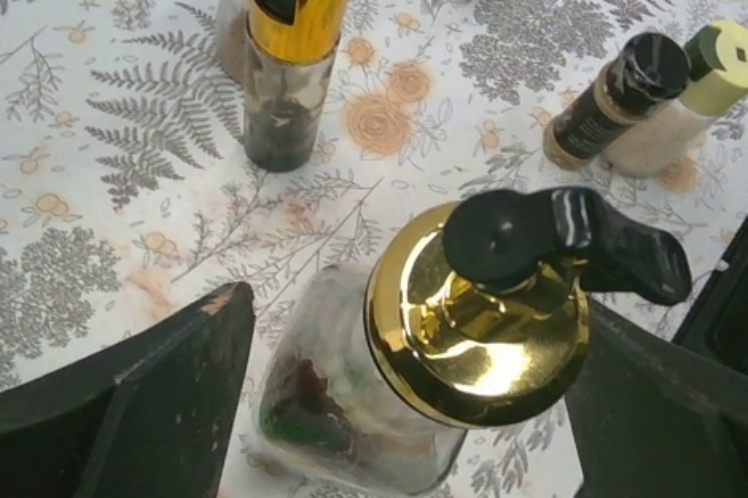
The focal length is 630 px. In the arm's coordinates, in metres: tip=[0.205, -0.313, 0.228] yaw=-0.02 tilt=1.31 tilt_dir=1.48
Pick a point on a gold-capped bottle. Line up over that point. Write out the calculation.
Gold-capped bottle: at (448, 339)
Where the gripper would land: (296, 412)
Gap right in the picture ~ -0.009 m, after correcting for the viewing angle (in raw pixels, the point is right of the landing spot)
Gap up in the picture ~ -0.025 m, after correcting for the viewing angle (in raw pixels, the point is above the landing spot)
Picture right, in the arm's axes = (cos(yaw), sin(yaw)) = (cos(-0.02), sin(-0.02)) = (1.000, -0.020)
Picture up, in the arm's axes = (-sin(yaw), cos(yaw)) = (0.020, 1.000)
Move = gap right * picture right + gap up * picture up = -0.009 * (1.000, -0.020) + (-0.025) * (0.020, 1.000) = (-0.009, -0.025) m
New position = tip + move = (0.205, -0.313) + (-0.009, -0.025) = (0.196, -0.338) m
Distance to move = sqrt((-0.009)**2 + (-0.025)**2) = 0.027 m
Lined up before moving (within 0.02 m)? 0.027 >= 0.02, so no
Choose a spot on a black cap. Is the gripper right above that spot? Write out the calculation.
Black cap: at (650, 72)
Where the gripper would land: (296, 412)
Gap right in the picture ~ 0.161 m
Gap up in the picture ~ 0.168 m
Picture right, in the arm's axes = (cos(yaw), sin(yaw)) = (cos(-0.02), sin(-0.02)) = (1.000, -0.020)
Picture up, in the arm's axes = (-sin(yaw), cos(yaw)) = (0.020, 1.000)
Move = gap right * picture right + gap up * picture up = 0.161 * (1.000, -0.020) + 0.168 * (0.020, 1.000) = (0.164, 0.165) m
New position = tip + move = (0.205, -0.313) + (0.164, 0.165) = (0.369, -0.148) m
Distance to move = sqrt(0.164**2 + 0.165**2) = 0.233 m
Lined up (within 0.02 m)? 0.233 >= 0.02, so no
